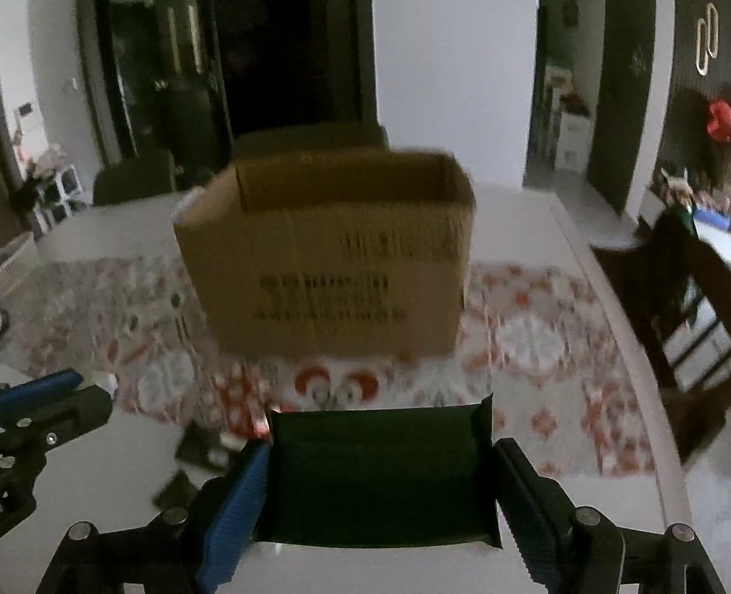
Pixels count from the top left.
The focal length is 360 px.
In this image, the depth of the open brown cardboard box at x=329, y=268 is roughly 268 mm.
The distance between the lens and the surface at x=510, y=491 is 83 mm.
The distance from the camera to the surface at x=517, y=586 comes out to 161 mm.
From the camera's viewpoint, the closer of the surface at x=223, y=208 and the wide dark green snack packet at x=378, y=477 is the wide dark green snack packet at x=378, y=477.
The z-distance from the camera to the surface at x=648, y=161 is 1771 mm.
